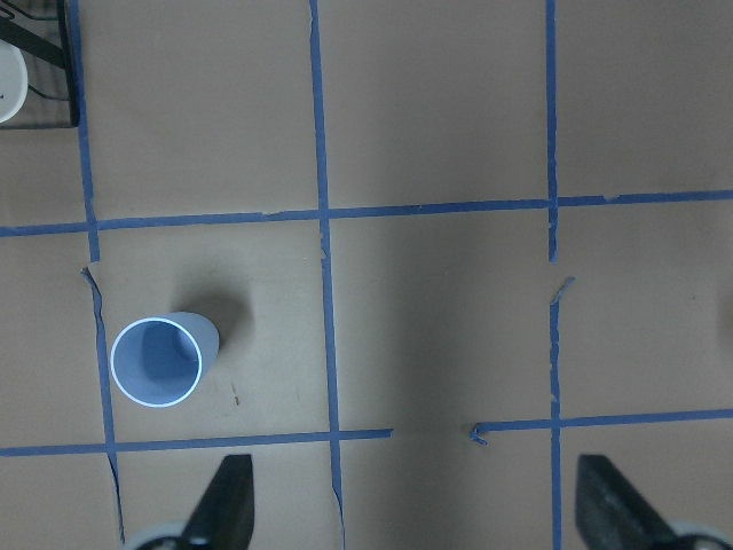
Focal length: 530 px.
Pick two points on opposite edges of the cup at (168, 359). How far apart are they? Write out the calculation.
True span: about 9.2 cm
Edge pixels: (111, 359), (214, 359)
Span in pixels = 214 - 111 = 103 px
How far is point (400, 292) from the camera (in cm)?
56.4
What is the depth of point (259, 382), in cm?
57.0
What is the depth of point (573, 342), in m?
0.572
